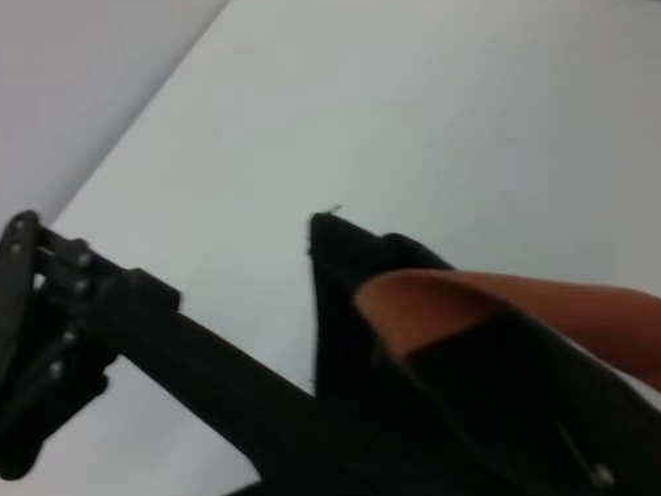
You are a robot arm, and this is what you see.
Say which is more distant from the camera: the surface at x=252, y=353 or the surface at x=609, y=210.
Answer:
The more distant is the surface at x=252, y=353.
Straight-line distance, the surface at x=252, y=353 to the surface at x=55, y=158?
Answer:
Looks like 0.35 m.
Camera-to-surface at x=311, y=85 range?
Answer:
It's about 0.62 m away.
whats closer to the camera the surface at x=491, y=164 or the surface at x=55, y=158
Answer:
Looks like the surface at x=491, y=164.
